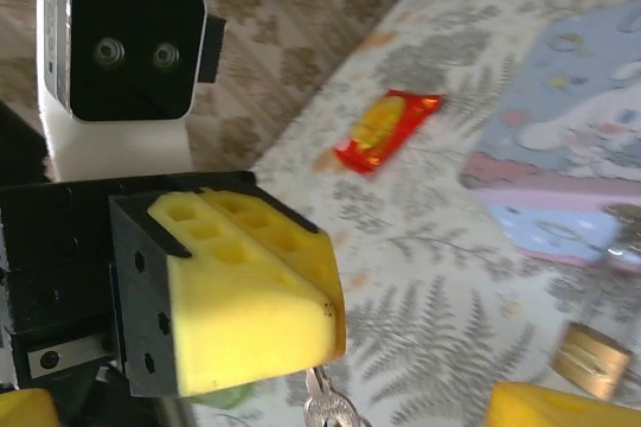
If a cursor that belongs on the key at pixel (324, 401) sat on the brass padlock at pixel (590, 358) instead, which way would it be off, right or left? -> right
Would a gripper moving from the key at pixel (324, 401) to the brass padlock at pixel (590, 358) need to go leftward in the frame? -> no
